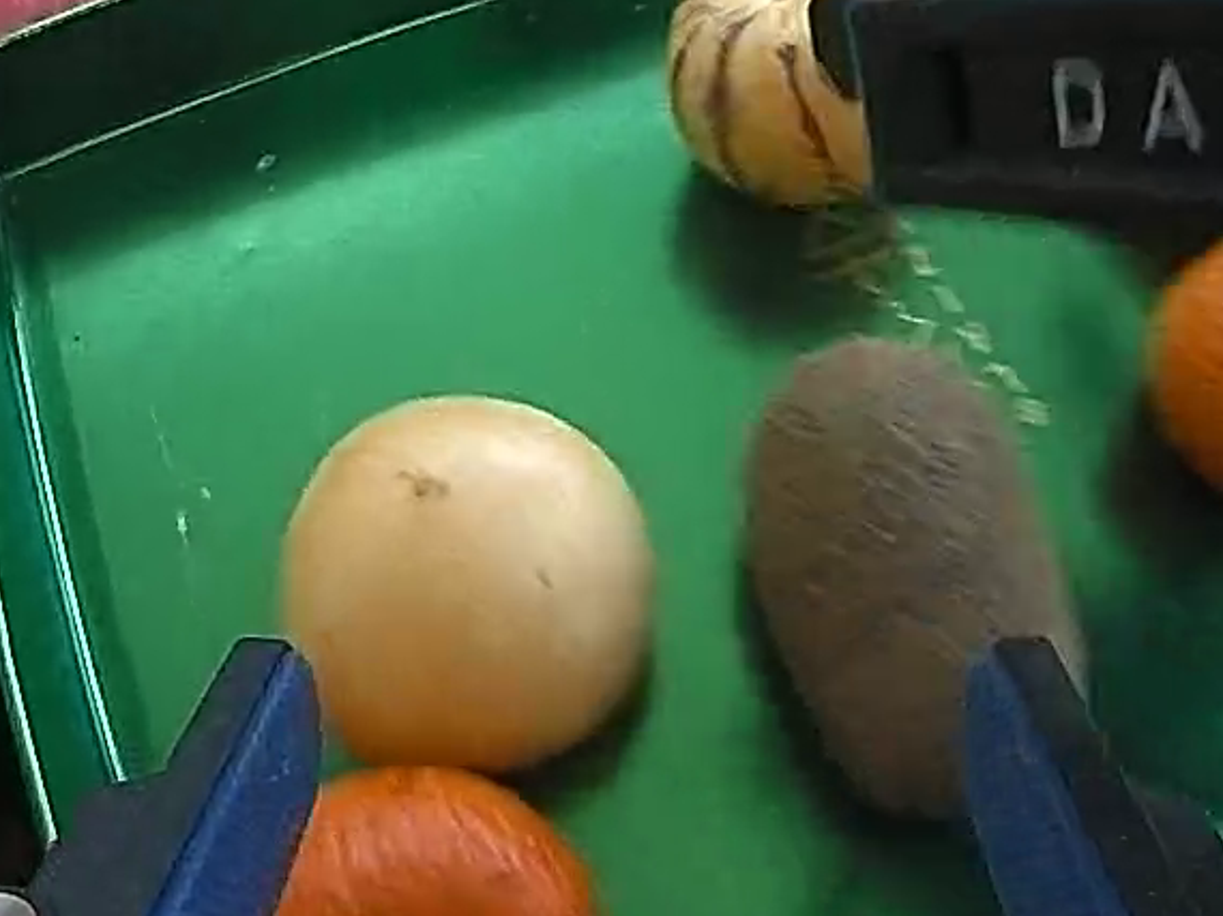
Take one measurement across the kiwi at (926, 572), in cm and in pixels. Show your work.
Real span ≈ 4.3 cm
Edge pixels: (759, 629), (1052, 531)
Apparent span = √((1052 − 759)² + (629 − 531)²) = 309 px
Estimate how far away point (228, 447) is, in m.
0.213
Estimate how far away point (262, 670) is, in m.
0.107
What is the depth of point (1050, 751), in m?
0.095
